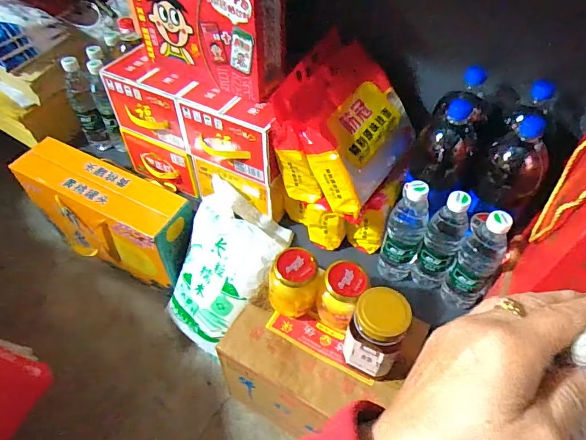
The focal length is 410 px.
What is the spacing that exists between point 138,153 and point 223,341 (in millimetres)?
517

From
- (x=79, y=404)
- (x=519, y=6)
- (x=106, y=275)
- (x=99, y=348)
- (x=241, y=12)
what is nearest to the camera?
(x=241, y=12)

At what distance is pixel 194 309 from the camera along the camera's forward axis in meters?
0.891

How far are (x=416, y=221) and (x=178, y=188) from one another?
1.827 ft

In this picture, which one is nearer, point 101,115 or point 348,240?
point 348,240

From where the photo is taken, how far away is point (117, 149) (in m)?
1.131

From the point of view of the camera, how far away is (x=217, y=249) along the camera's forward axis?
0.849m

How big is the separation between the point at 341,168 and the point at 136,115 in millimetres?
473

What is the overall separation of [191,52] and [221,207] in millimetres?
303

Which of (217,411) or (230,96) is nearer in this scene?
(230,96)

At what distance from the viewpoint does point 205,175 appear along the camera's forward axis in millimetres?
890

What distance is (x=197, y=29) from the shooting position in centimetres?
72.5

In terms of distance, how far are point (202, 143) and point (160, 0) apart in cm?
25.8

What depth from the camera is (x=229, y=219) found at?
85.4cm

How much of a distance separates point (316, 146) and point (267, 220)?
23.4 centimetres

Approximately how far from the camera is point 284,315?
0.731 meters

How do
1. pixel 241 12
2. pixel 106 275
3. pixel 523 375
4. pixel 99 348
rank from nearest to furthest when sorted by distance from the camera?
1. pixel 523 375
2. pixel 241 12
3. pixel 99 348
4. pixel 106 275

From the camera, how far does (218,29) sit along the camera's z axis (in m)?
0.697

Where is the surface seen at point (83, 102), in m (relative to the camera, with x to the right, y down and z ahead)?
(-0.521, -0.292, 1.026)

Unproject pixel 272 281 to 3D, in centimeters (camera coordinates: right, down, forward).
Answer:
(-3.4, 10.2, 68.0)

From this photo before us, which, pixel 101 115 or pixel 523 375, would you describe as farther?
pixel 101 115

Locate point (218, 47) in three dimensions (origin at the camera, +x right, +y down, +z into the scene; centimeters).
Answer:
(-12.9, -30.2, 72.0)

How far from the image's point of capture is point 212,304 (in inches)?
33.94
